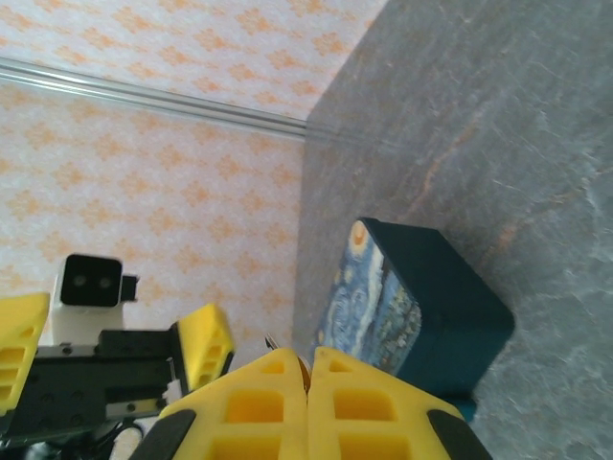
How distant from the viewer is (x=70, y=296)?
276 millimetres

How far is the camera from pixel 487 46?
0.30m

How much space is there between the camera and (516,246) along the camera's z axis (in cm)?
25.0

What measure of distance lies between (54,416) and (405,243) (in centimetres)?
25.7

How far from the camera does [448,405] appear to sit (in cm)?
6.6

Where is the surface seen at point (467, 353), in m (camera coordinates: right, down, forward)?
(0.103, 0.083, 0.244)

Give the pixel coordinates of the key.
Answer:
[272,340]

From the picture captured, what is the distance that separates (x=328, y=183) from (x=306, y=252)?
147 millimetres

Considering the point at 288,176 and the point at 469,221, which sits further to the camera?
the point at 288,176

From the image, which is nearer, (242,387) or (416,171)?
(242,387)

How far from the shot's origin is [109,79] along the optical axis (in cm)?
76.0

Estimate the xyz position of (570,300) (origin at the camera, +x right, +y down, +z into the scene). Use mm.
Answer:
(148, 42, 211)

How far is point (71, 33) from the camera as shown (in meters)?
0.63

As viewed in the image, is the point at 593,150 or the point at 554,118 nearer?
the point at 593,150

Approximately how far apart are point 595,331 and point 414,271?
4.05 inches

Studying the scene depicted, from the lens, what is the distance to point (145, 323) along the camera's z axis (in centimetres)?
73.3

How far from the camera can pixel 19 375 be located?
191mm

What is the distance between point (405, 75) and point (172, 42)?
0.43 m
